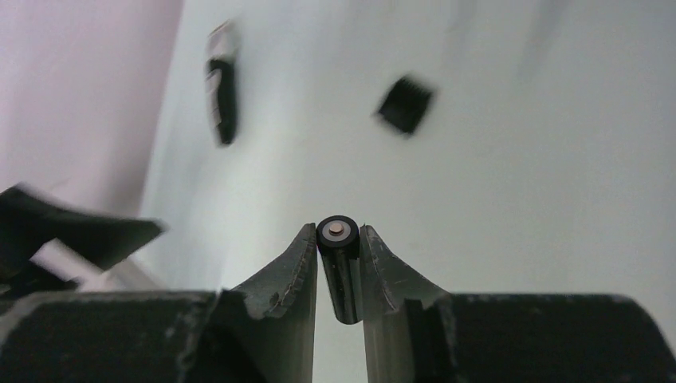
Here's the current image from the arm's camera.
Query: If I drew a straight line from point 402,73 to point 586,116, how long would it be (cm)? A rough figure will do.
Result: 17 cm
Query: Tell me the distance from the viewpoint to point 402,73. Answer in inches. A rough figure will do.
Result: 14 in
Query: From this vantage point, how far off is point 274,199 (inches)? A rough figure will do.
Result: 18 in
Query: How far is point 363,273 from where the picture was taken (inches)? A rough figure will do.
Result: 4 in
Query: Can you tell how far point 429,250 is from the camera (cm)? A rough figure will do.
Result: 33 cm
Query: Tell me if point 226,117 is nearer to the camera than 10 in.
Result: no
